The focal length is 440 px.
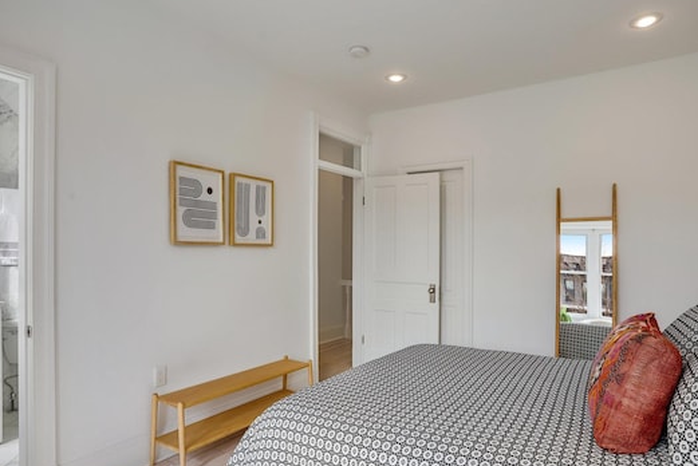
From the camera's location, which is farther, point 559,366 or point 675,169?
point 675,169

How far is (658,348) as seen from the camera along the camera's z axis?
1.30 meters

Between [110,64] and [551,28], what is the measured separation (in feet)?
8.34

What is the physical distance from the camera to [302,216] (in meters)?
3.66

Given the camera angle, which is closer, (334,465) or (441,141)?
(334,465)

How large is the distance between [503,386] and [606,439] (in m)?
0.66

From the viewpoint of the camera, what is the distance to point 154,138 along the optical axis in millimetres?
2609

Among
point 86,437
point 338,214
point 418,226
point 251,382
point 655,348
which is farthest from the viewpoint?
point 338,214

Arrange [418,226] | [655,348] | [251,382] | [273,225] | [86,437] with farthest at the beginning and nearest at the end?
[418,226] > [273,225] > [251,382] > [86,437] > [655,348]

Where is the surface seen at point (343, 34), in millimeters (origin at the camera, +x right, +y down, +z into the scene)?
(-30, -1258, 2850)

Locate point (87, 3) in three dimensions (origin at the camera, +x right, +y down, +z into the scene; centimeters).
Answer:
(-132, -116, 232)

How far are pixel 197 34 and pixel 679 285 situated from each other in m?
3.65

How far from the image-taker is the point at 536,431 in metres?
1.41

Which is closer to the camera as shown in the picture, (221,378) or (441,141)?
(221,378)

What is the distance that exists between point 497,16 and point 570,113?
4.19 feet

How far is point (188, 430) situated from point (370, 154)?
2.97 m

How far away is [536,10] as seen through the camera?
2495mm

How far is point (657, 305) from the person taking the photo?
305cm

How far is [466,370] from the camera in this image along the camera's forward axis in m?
2.19

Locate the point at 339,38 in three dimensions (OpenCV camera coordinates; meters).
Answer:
(-0.06, -1.26, 2.91)

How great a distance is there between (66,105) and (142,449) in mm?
1877

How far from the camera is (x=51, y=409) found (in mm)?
2102

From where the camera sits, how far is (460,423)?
148cm
